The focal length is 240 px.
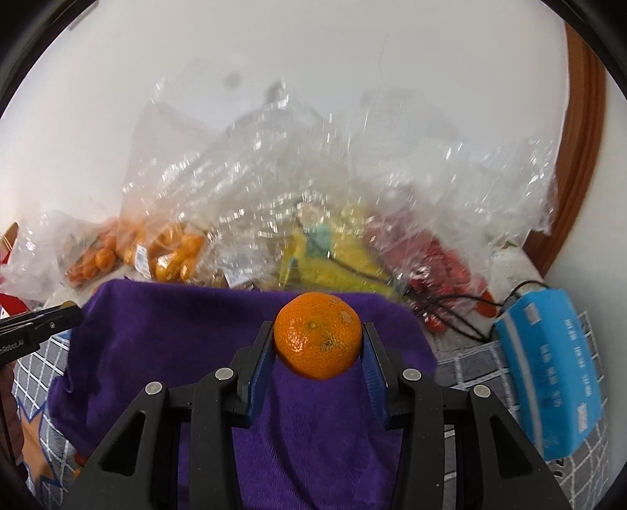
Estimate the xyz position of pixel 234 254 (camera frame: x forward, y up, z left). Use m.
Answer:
(0.242, 0.013, 0.086)

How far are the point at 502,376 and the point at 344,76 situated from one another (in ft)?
1.13

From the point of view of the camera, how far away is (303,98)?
22.7cm

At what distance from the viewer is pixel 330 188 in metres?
0.21

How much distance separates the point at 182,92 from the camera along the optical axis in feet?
0.69

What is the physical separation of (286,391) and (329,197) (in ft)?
0.56

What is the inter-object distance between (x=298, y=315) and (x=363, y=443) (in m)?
0.12

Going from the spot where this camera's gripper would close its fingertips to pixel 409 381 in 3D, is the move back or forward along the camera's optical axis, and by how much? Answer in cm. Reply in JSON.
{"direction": "back", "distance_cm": 5.9}

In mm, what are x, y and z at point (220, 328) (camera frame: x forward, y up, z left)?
(217, -60, 94)

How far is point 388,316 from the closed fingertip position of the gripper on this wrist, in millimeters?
80

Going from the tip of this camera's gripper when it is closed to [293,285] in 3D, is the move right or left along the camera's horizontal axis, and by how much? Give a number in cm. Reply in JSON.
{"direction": "left", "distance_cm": 2.4}

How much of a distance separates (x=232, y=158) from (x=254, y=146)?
2.8 centimetres

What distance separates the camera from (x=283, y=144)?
0.22 m

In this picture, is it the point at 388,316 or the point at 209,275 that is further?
the point at 209,275

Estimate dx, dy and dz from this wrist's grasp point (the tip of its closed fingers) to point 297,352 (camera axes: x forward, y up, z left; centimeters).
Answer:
(-3.2, 0.1, 1.0)

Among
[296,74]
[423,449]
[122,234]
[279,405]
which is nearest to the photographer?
[423,449]

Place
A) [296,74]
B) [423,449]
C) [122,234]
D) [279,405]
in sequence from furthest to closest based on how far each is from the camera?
1. [122,234]
2. [296,74]
3. [279,405]
4. [423,449]

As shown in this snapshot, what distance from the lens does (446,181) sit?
0.835 feet

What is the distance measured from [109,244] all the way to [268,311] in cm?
32.5

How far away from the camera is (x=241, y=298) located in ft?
0.69

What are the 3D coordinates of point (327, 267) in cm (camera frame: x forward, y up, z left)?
(22.7, -0.1, -0.9)

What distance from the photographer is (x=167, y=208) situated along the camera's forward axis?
25.7cm

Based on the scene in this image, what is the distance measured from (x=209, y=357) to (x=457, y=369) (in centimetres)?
22.5

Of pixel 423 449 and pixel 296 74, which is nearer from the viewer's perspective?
pixel 423 449

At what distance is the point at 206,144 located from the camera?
229 mm

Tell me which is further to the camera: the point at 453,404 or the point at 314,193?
the point at 314,193

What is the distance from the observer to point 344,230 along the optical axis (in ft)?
0.71
